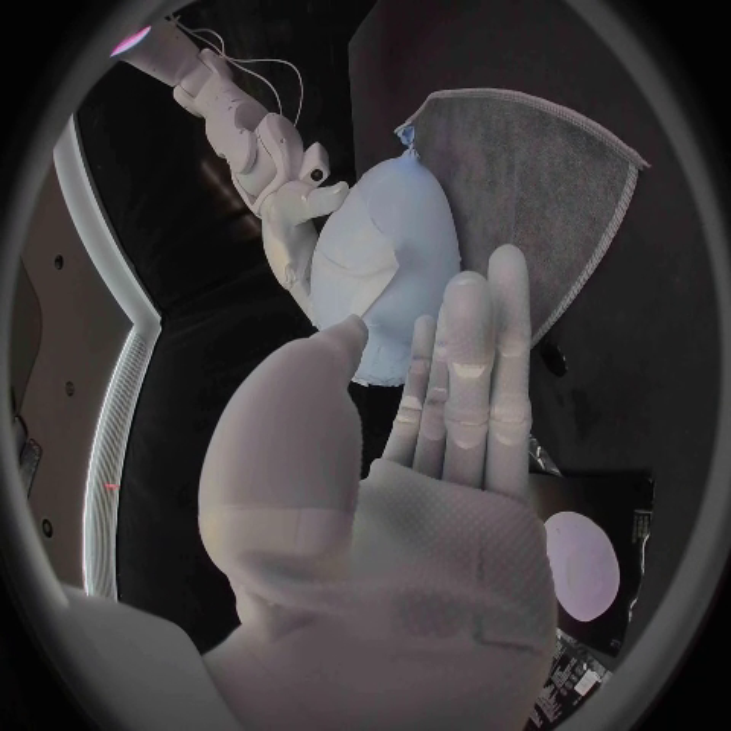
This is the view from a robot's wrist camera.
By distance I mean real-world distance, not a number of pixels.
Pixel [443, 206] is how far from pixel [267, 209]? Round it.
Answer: 22cm.
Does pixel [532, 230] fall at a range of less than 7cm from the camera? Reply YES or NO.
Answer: NO.
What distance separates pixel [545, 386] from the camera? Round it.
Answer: 13cm.
